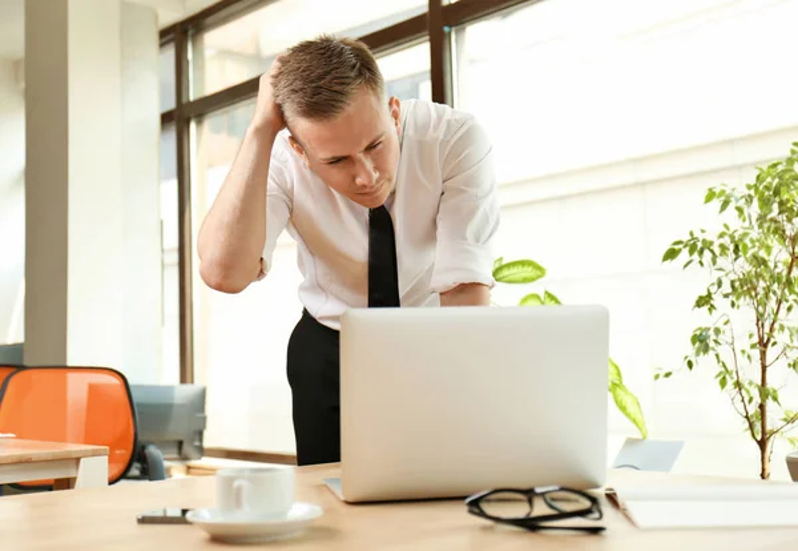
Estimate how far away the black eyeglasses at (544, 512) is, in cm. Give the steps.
Opposite edges: (466, 507), (603, 512)
Real size ≈ 13.3 cm
Apparent size = sqrt((603 - 466)^2 + (512 - 507)^2) = 137 px
Focal length ≈ 930 px
Depth = focal length * real size / apparent size = 930 * 13.3 / 137 = 90.3 cm
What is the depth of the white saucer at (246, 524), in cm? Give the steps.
Opposite edges: (187, 520), (323, 512)
Real size ≈ 12.1 cm
Apparent size = sqrt((323 - 187)^2 + (520 - 512)^2) = 136 px
Depth = focal length * real size / apparent size = 930 * 12.1 / 136 = 82.7 cm
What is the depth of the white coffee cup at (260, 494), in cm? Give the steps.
Opposite edges: (215, 490), (294, 490)
Real size ≈ 7.4 cm
Apparent size = 294 - 215 = 79 px
Depth = focal length * real size / apparent size = 930 * 7.4 / 79 = 87.1 cm
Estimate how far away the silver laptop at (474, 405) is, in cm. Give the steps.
Opposite edges: (340, 403), (607, 403)
Real size ≈ 28.9 cm
Apparent size = 607 - 340 = 267 px
Depth = focal length * real size / apparent size = 930 * 28.9 / 267 = 100.7 cm
